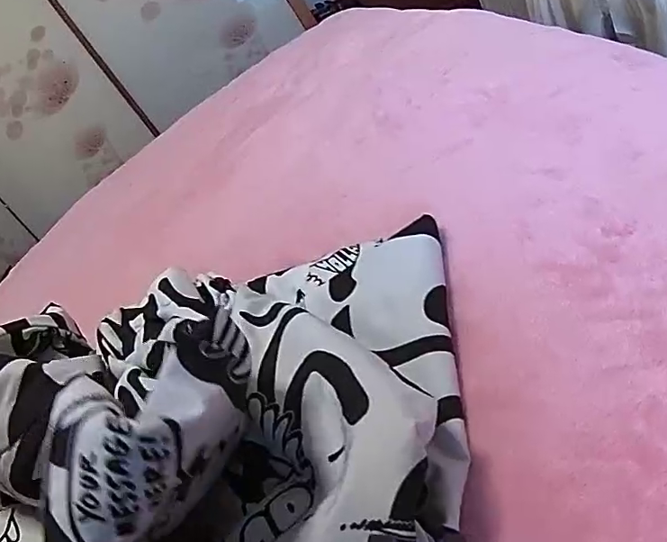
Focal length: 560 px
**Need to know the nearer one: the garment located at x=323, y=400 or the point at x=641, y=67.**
garment located at x=323, y=400

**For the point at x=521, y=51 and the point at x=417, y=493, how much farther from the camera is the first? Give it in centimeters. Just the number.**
29.1

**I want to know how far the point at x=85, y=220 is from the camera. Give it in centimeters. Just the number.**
111.4

